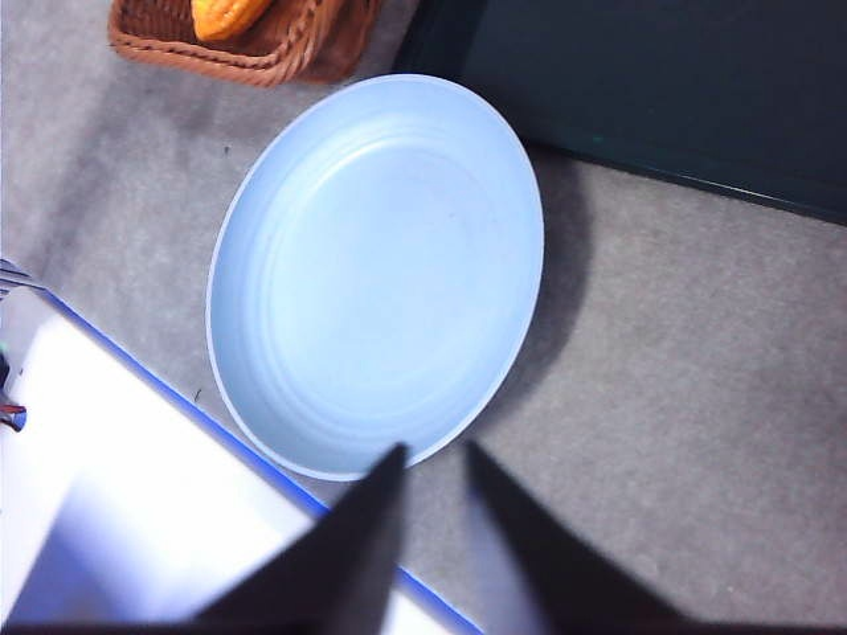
Along the direction of approach, how far does the light-blue plate located at (x=375, y=278) lie ahead of the tips?
Answer: Ignoring sideways offset, the light-blue plate located at (x=375, y=278) is ahead of the fingertips along the gripper's axis by 18.8 cm.
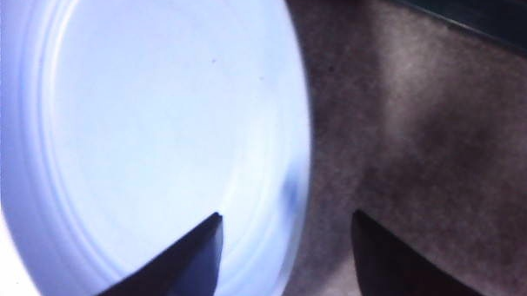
Along the direction of approach, how far does the plate located at (x=155, y=111) lie ahead of the tips?
Answer: Ignoring sideways offset, the plate located at (x=155, y=111) is ahead of the fingertips along the gripper's axis by 5.6 cm.
